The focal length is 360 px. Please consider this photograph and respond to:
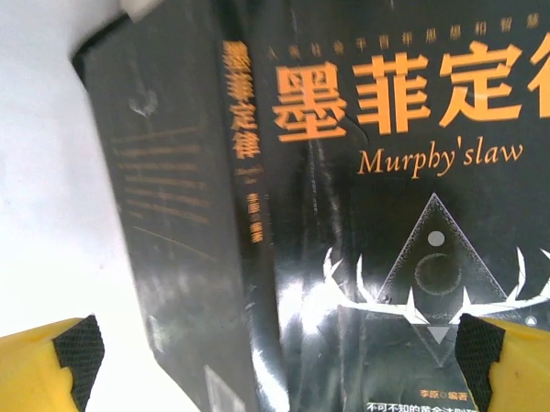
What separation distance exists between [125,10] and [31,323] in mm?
202

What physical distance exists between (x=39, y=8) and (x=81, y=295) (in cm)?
17.3

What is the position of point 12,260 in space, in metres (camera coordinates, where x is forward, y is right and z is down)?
(0.205, -0.151, 0.031)

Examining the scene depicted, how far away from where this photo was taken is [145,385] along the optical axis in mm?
260

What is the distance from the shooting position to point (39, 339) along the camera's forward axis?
79mm

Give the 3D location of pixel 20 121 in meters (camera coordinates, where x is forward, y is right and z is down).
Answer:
(0.202, -0.145, -0.048)

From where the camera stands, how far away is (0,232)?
0.20 meters

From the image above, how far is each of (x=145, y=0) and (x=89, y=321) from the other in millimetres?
210

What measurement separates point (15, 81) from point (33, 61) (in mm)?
16

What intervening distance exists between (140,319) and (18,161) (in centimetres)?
12.8

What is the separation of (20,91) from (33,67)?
0.62 inches

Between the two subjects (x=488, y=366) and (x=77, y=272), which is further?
(x=77, y=272)

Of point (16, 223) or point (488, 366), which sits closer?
point (488, 366)

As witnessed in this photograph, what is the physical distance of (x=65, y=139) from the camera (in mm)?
217

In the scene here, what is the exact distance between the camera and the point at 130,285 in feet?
0.81

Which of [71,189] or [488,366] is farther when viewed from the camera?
[71,189]

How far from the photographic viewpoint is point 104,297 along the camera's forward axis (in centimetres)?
23.7

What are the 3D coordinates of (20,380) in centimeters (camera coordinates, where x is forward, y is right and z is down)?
(6.7, -4.8, 3.3)

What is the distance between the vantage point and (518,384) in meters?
0.07

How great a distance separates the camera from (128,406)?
0.25 meters

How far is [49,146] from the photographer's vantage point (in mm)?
212
